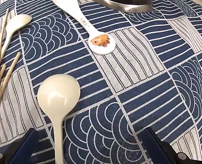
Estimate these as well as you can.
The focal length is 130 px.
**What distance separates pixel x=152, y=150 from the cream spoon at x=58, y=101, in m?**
0.091 metres

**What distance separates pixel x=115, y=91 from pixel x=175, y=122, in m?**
0.077 metres

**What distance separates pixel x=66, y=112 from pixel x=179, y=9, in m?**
0.288 metres

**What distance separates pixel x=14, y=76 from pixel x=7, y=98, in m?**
0.027 metres

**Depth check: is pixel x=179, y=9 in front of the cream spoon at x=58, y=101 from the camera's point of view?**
no

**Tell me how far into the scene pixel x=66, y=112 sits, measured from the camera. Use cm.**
10.5 centimetres

